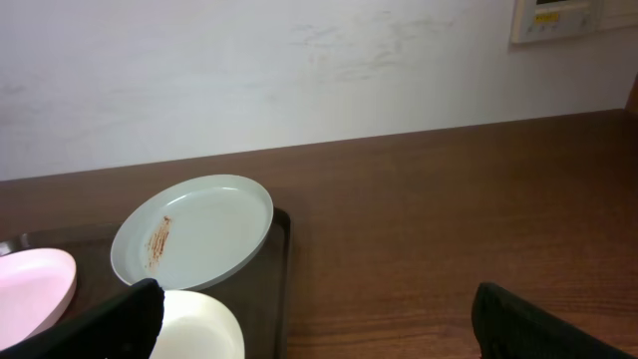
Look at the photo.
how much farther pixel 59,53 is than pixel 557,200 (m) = 0.157
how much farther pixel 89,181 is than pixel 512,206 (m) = 0.216
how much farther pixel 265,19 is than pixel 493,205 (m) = 0.131
